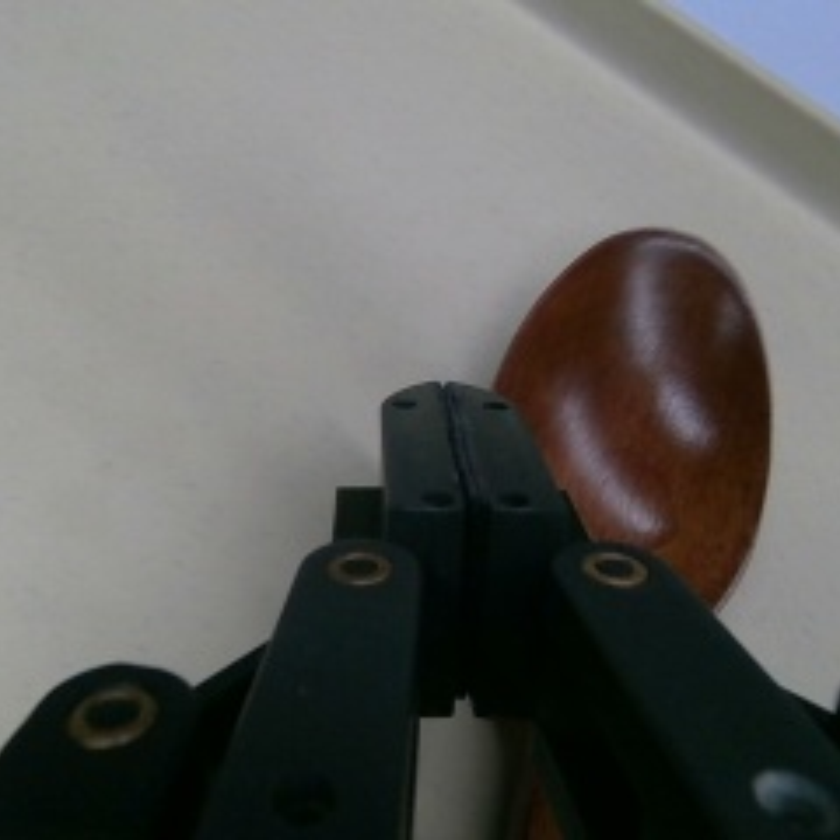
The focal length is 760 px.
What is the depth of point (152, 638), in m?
0.109
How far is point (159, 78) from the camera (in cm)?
14.8
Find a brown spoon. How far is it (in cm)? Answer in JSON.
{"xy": [631, 376], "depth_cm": 9.9}
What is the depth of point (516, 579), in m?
0.077
